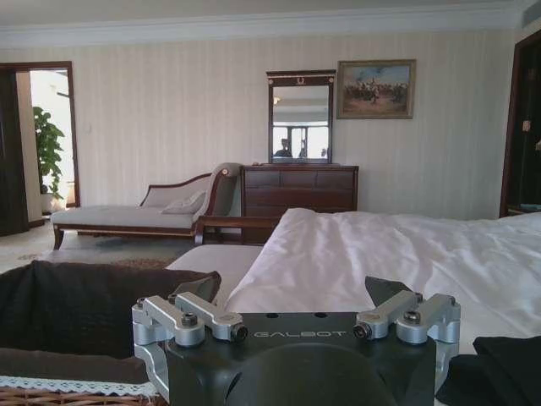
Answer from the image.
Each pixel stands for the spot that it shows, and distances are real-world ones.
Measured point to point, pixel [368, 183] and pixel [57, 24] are 3.98m apart.
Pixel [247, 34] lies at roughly 3.63m from the camera.
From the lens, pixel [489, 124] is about 3.47m away.
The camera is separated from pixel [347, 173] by 3.23m.
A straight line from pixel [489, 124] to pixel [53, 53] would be 4.93m long.
